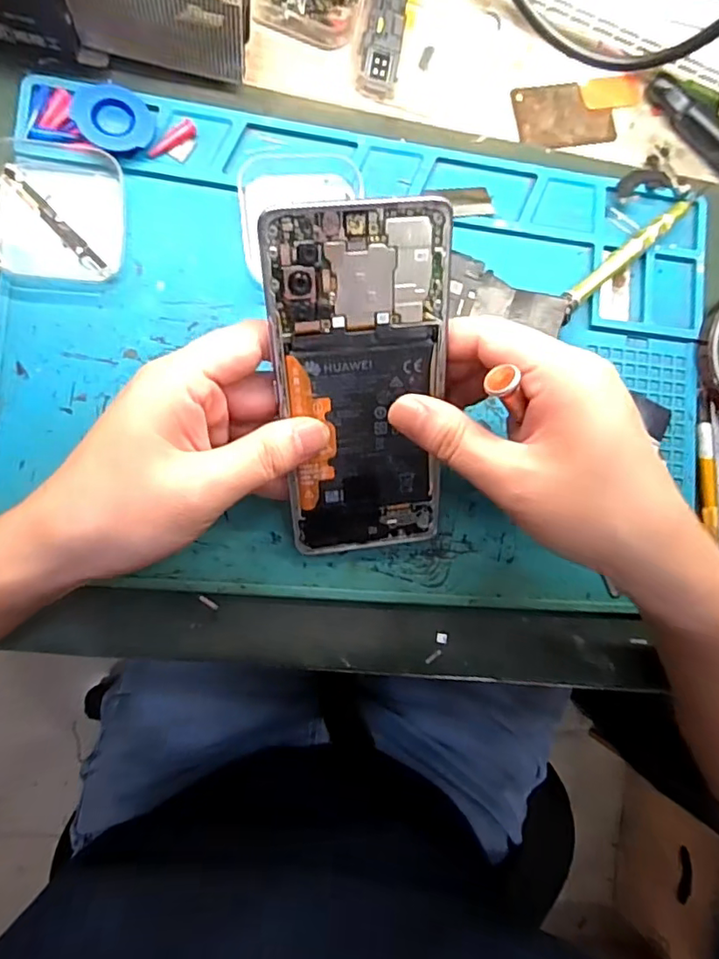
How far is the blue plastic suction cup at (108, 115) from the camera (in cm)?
28.0
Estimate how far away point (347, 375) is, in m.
0.247
